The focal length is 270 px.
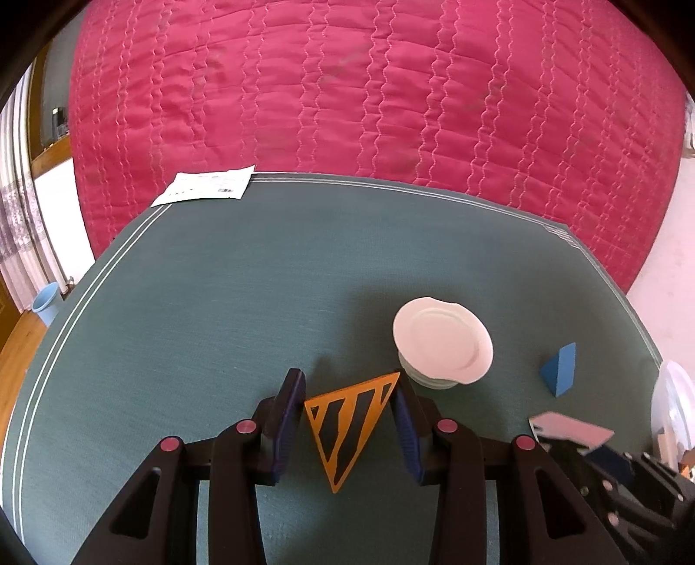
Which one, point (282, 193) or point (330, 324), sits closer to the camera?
point (330, 324)

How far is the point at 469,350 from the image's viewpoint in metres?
0.146

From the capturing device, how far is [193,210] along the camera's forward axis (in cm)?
28.4

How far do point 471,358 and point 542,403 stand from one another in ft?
0.254

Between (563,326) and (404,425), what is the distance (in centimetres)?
23.2

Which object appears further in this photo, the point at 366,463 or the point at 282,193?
the point at 282,193

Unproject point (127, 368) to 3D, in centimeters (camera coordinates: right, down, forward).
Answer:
(-14.7, 4.2, 12.9)

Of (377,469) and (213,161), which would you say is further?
(213,161)

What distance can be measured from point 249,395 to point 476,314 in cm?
17.9

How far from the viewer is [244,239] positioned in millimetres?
243

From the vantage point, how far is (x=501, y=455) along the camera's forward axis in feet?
0.212

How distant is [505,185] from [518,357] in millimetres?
388

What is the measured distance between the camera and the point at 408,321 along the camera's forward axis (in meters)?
0.157

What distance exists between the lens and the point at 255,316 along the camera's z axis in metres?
0.177

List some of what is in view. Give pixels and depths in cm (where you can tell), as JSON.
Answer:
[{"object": "white printed sheet", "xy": [206, 188], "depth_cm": 32.0}, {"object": "smooth white ceramic dish", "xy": [443, 341], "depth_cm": 14.8}, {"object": "blue wedge", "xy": [560, 370], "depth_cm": 14.6}, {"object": "quilted magenta bedspread", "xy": [369, 87], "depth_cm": 31.2}, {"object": "orange triangular block", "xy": [348, 428]}]

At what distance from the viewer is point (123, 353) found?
0.136 meters

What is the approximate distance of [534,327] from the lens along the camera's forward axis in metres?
0.200

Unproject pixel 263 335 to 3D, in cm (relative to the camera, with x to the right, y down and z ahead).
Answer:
(-5.4, 2.0, 16.7)
